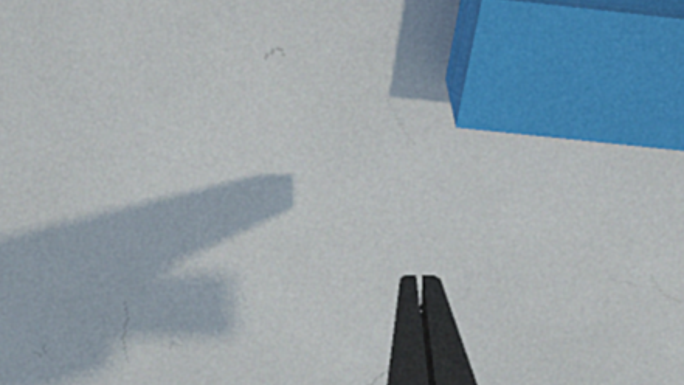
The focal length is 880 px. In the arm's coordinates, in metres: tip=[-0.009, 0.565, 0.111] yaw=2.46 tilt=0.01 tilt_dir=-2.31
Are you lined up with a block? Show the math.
Block: at (640, 62)
Where the gripper would land: (403, 150)
Error right in the picture ≈ 0.035 m
Error up in the picture ≈ 0.027 m
Picture right, in the arm's axes = (cos(yaw), sin(yaw)) = (cos(2.46), sin(2.46)) = (-0.777, 0.630)
Picture up, in the arm's axes = (-sin(yaw), cos(yaw)) = (-0.630, -0.777)
Move = error right × picture right + error up × picture up = 0.035 × (-0.777, 0.630) + 0.027 × (-0.630, -0.777) = (-0.044, 0.001) m
Target = tip + move = (-0.009, 0.565) + (-0.044, 0.001) = (-0.053, 0.566) m
Distance to move = √((-0.044)² + 0.001²) = 0.044 m
Lined up (within 0.02 m)? 0.044 ≥ 0.02, so no
